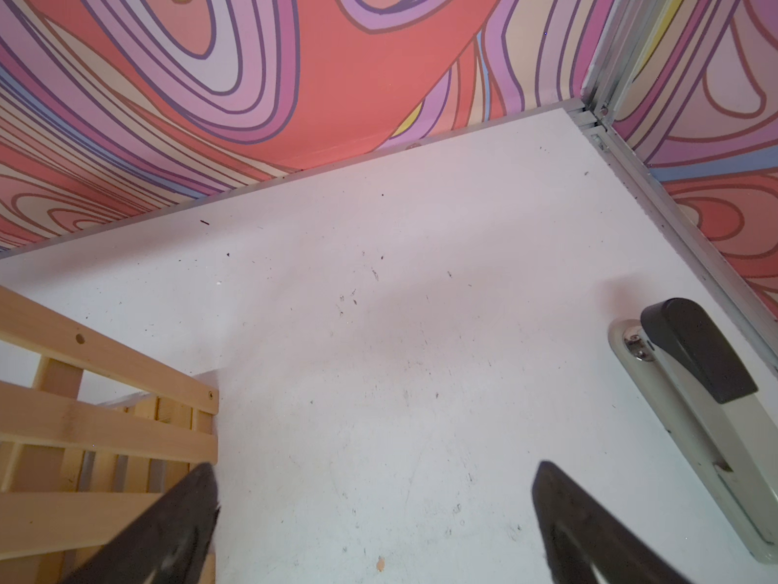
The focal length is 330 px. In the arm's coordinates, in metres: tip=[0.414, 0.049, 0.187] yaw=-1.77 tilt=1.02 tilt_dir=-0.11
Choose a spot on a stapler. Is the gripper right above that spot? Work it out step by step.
Stapler: at (717, 407)
Spot straight below the gripper: (409, 499)
Offset right in the image ~ 0.196 m
Offset up in the image ~ 0.047 m
Image right, in the arm's axes = (cos(yaw), sin(yaw)) = (cos(-1.77), sin(-1.77)) = (-0.198, -0.980)
Image up, in the arm's axes = (-sin(yaw), cos(yaw)) = (0.980, -0.198)
Move = offset right * image right + offset up * image up = 0.196 * (-0.198, -0.980) + 0.047 * (0.980, -0.198) = (0.007, -0.201) m
Target = tip + move = (0.414, 0.049) + (0.007, -0.201) = (0.421, -0.152) m
Distance to move = sqrt(0.007**2 + (-0.201)**2) = 0.201 m
Lined up (within 0.02 m)? 0.201 >= 0.02, so no
